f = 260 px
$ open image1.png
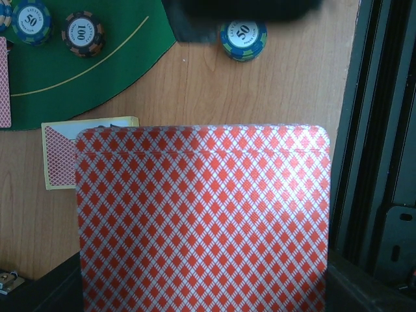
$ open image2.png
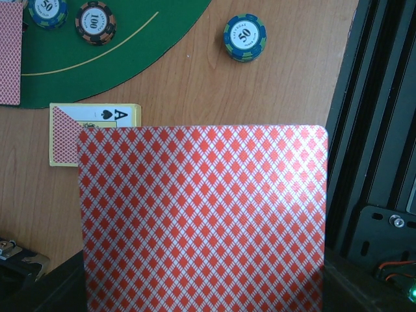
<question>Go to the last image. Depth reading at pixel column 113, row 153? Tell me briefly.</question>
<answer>Looks like 6.2 centimetres.</answer>
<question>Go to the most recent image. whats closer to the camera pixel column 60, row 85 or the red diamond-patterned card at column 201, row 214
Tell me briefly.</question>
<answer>I'd say the red diamond-patterned card at column 201, row 214.</answer>
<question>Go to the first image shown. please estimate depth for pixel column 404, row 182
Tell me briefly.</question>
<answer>23.8 centimetres or so.</answer>
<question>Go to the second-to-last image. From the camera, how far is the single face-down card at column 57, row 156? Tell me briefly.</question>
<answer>The depth is 24.1 centimetres.</answer>
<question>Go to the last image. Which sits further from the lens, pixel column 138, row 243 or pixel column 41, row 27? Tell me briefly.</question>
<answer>Pixel column 41, row 27 is the more distant one.</answer>
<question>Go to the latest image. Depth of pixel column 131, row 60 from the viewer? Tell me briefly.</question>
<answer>It's about 26.6 centimetres away.</answer>
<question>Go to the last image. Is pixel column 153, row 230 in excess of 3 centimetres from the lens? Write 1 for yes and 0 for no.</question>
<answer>1</answer>
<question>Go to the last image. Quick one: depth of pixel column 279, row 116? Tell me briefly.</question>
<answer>It's 26.2 centimetres away.</answer>
